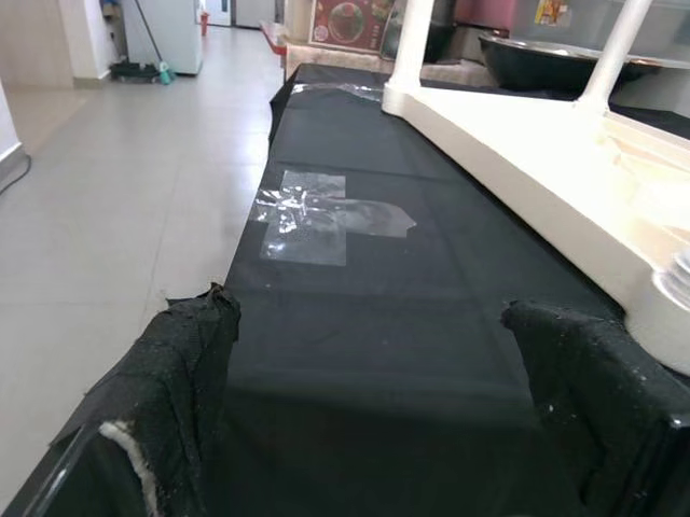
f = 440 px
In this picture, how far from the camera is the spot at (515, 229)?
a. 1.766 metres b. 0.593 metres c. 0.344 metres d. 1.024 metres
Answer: c.
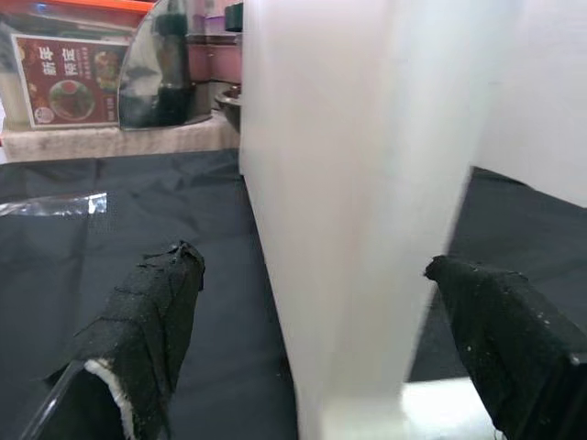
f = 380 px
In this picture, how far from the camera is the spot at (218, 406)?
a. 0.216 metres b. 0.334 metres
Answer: a.
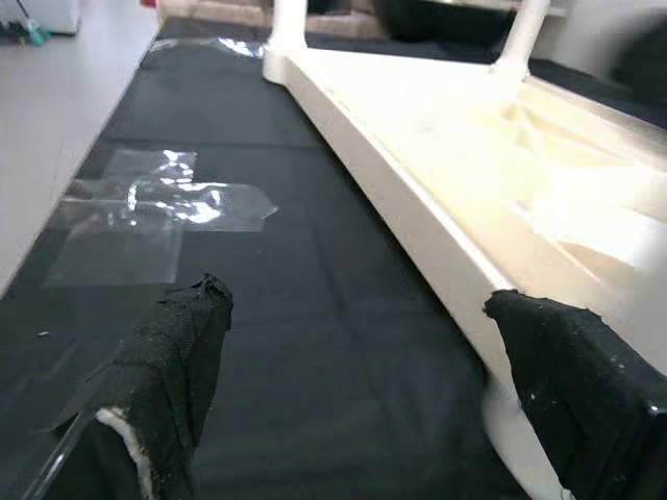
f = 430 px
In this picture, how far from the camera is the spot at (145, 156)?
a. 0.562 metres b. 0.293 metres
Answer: b.
